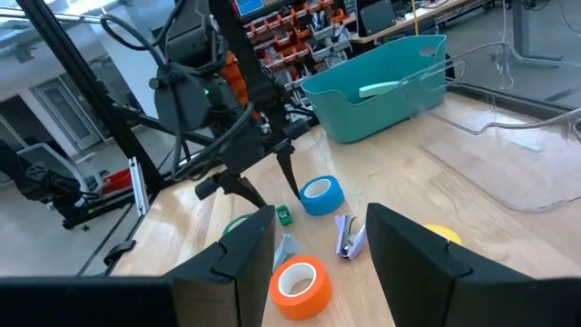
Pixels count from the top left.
Question: Please say distance from gripper finger tip until the orange tape at column 301, row 305.
Answer: 207 mm.

Question: State whether the blue tape roll appears left or right of the gripper.
Answer: Right.

Question: Please estimate how far the blue tape roll lies ahead of the gripper tips along its pointing axis.
Answer: 315 mm.

